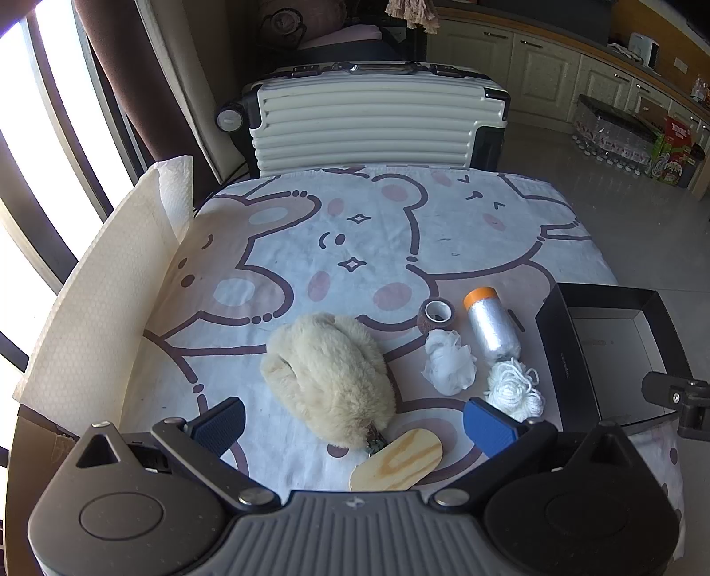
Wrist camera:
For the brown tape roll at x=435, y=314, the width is 4.3 cm.
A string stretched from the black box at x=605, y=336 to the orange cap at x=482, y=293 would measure 20.4 cm.
